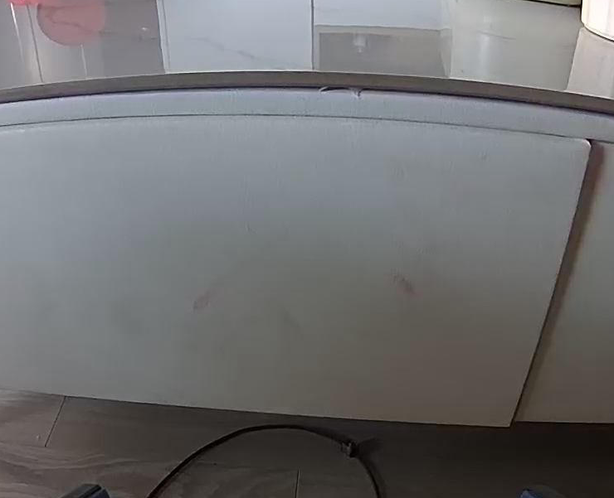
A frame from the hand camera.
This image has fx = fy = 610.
Operator: Give the 3D distance separating point [338, 495] and point [538, 401]. In millimeters, please.
Robot: 226 mm.
Operator: Give the 3D distance separating point [536, 229] and point [190, 271]. In millimeters, please.
Robot: 198 mm.
Operator: Give the 3D distance separating point [125, 276] and point [348, 278]. In millimeters, please.
Robot: 134 mm.
Operator: From the camera's point of view, is point [536, 229] or point [475, 377] farther away?
Robot: Point [475, 377].
Operator: What depth would a depth sensor at the camera report for point [338, 495], in millimeters?
Robot: 534 mm.
Operator: distance camera point [348, 278]
In millimeters, please.
Robot: 352 mm.
Operator: What depth does the camera see point [538, 401] at, in millimeters?
Robot: 398 mm.
